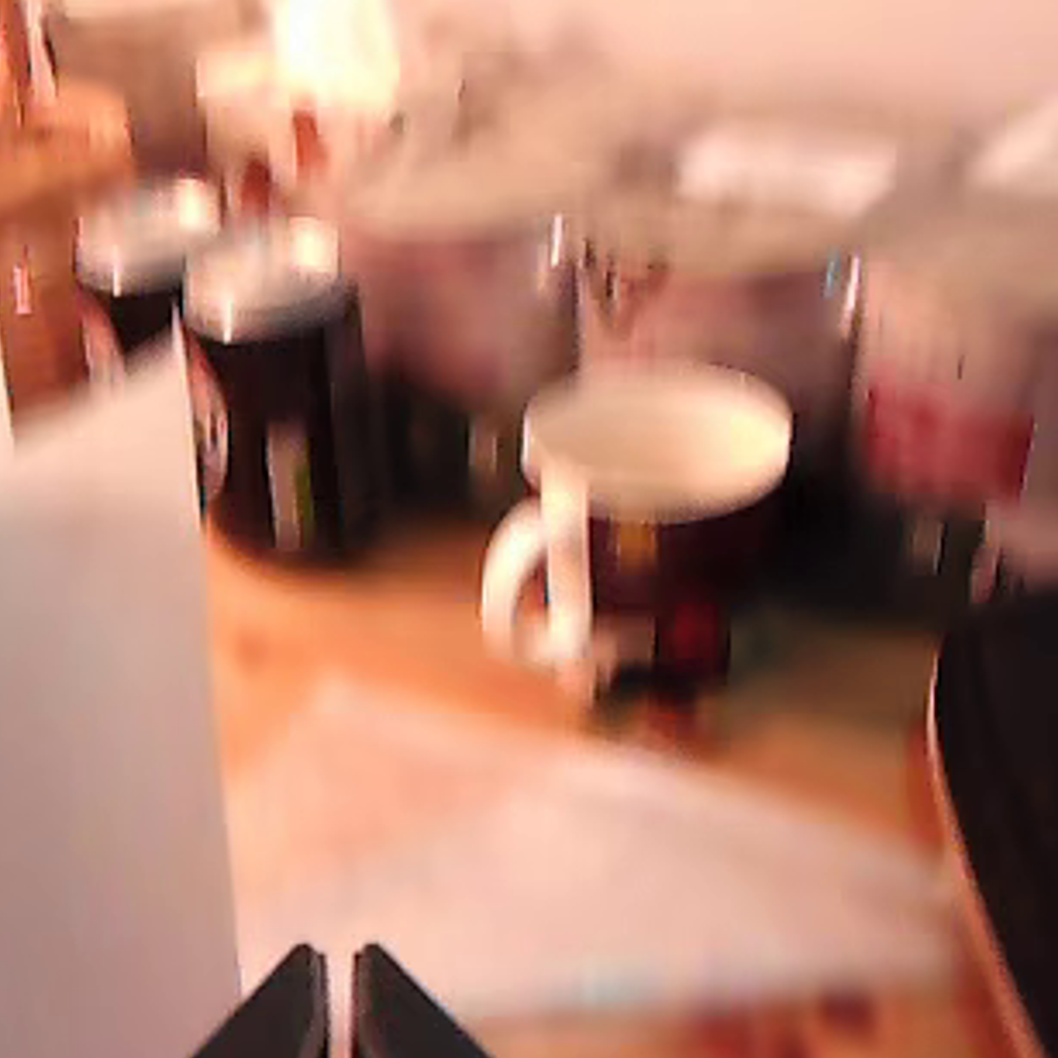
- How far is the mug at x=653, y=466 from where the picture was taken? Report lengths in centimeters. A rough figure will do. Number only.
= 53
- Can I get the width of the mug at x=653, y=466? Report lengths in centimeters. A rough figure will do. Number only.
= 7
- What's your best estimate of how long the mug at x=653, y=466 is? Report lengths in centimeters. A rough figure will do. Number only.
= 11
